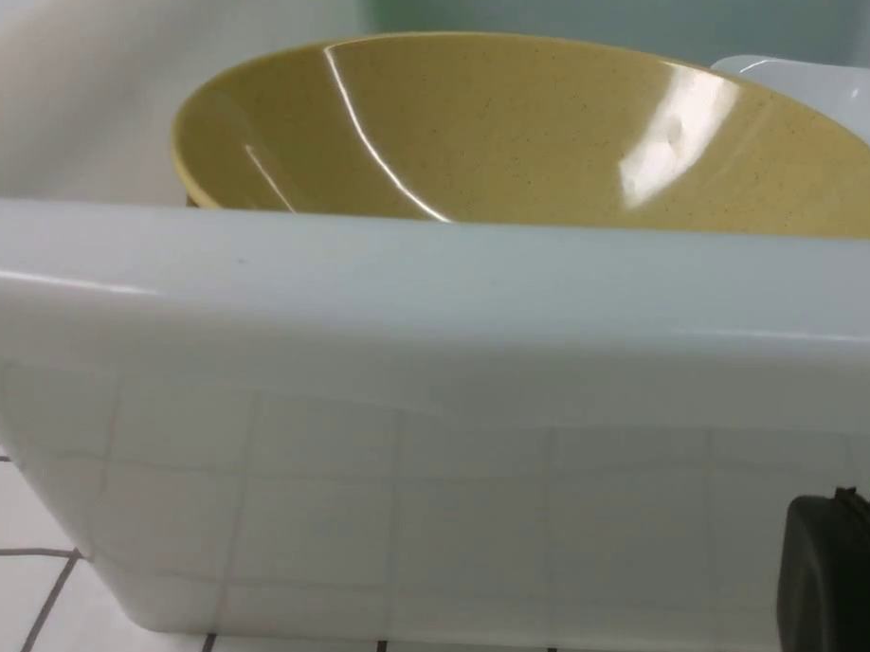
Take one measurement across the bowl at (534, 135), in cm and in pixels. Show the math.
Real size ≈ 22.4 cm
Edge pixels: (176, 115), (865, 143)
Apparent size = √((865 - 176)² + (143 - 115)²) = 690 px
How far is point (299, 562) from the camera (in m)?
0.212
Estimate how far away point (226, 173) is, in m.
0.267
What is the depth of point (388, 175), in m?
0.346
